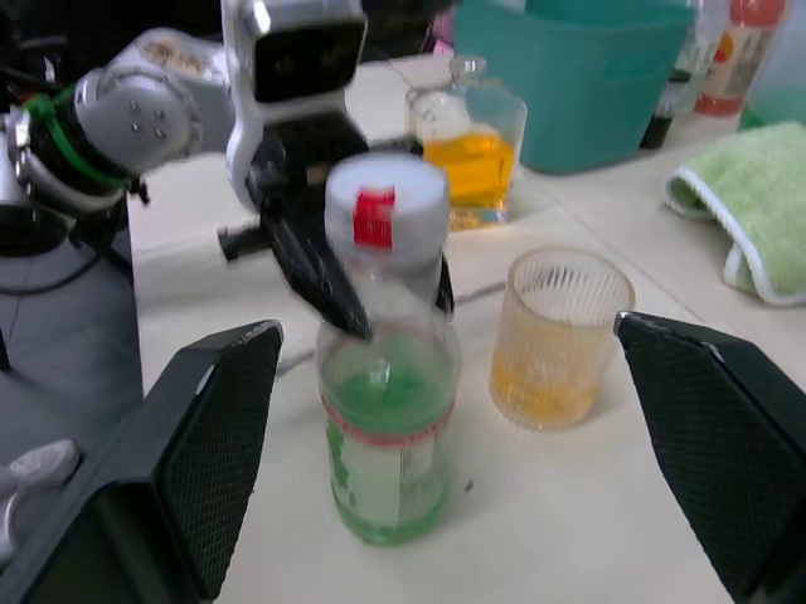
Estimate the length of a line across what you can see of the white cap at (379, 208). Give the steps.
Physical size ~ 3.6 cm
Opposite edges: (325, 208), (448, 208)
Apparent size = 448 - 325 = 123 px
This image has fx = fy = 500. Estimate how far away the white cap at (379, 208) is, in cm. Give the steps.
Depth = focal length * physical size / apparent size = 500 * 3.6 / 123 = 14.6 cm
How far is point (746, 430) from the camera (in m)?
0.066
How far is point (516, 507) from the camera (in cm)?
27.1
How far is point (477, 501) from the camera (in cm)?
27.3
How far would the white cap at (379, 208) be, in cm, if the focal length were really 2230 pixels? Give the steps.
Depth = focal length * physical size / apparent size = 2230 * 3.6 / 123 = 65.3 cm
